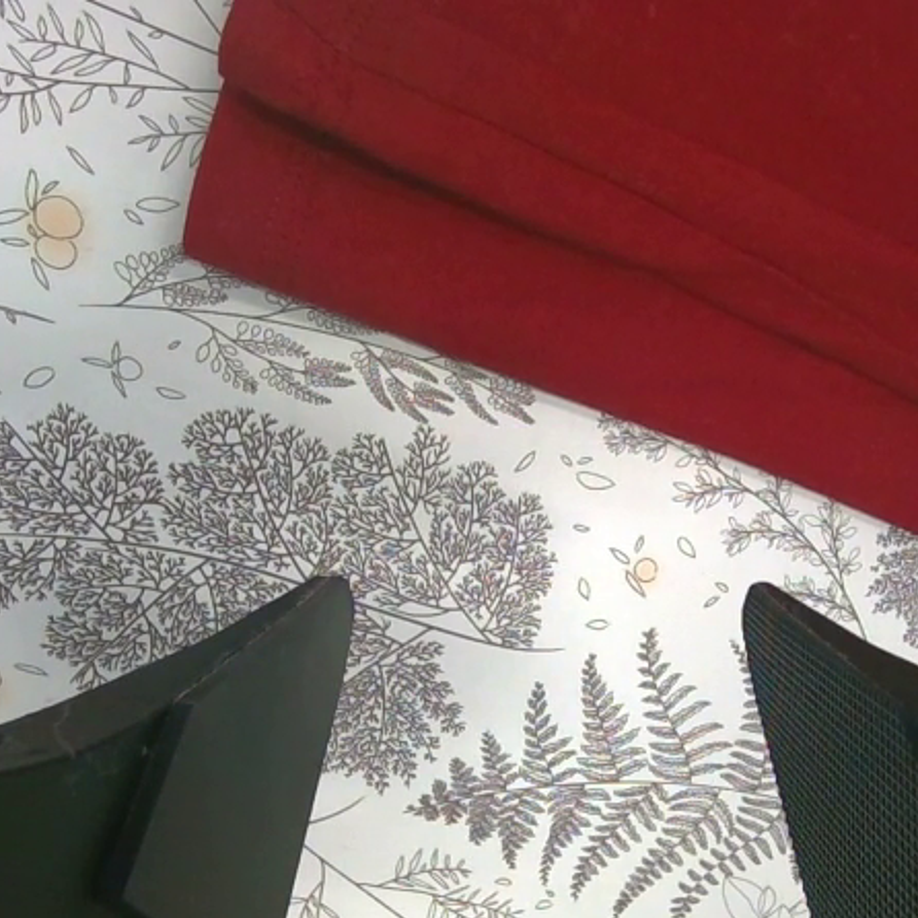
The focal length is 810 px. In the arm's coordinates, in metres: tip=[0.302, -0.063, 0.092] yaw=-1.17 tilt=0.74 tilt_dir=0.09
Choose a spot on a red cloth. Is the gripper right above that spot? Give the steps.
Red cloth: at (877, 248)
Going straight down, the gripper lands at: (468, 517)
Error right in the picture ≈ 0.115 m
Error up in the picture ≈ 0.075 m
Picture right, in the arm's axes = (cos(yaw), sin(yaw)) = (cos(-1.17), sin(-1.17)) = (0.390, -0.921)
Picture up, in the arm's axes = (-sin(yaw), cos(yaw)) = (0.921, 0.390)
Move = error right · picture right + error up · picture up = 0.115 · (0.390, -0.921) + 0.075 · (0.921, 0.390) = (0.114, -0.077) m
Target = tip + move = (0.302, -0.063) + (0.114, -0.077) = (0.416, -0.140) m
Length of the move = √(0.114² + (-0.077)²) = 0.138 m
Lined up (within 0.02 m)? 0.138 ≥ 0.02, so no
